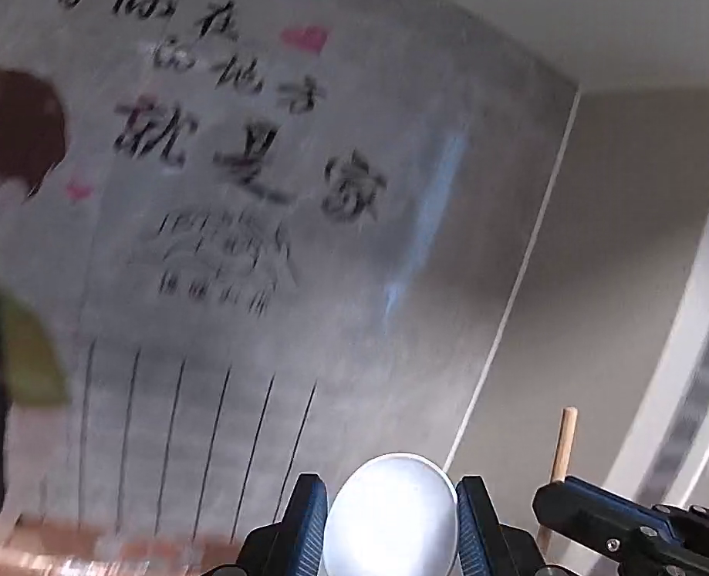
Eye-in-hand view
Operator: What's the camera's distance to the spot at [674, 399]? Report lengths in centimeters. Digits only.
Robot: 33.1
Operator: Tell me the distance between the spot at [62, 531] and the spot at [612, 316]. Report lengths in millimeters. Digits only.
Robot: 562
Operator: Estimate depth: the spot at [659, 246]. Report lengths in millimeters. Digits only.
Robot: 335
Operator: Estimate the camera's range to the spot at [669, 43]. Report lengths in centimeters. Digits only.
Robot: 29.6
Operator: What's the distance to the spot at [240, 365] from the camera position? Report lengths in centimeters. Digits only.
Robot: 40.2
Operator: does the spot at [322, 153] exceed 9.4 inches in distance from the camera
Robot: Yes
